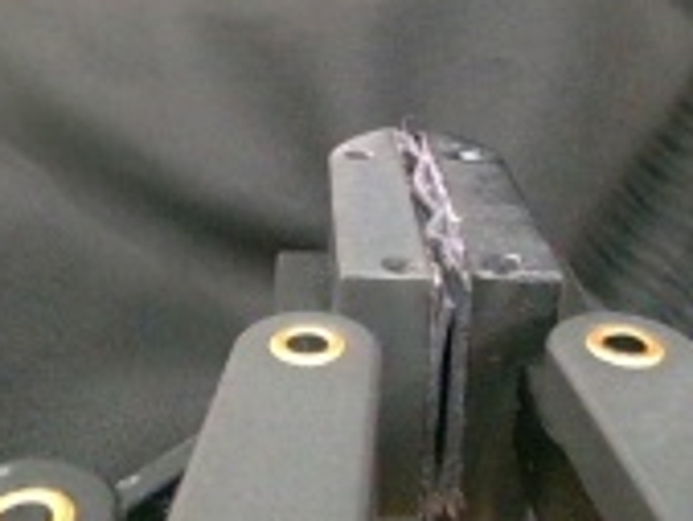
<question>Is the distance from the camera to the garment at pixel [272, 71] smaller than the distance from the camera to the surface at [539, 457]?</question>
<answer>no</answer>
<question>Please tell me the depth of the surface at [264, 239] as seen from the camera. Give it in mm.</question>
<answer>186mm</answer>
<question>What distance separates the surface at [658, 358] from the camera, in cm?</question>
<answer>7.3cm</answer>
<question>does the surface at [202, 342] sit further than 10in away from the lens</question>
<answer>no</answer>
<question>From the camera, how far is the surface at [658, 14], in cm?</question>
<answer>20.6cm</answer>
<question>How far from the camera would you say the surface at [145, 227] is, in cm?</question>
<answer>18.6cm</answer>
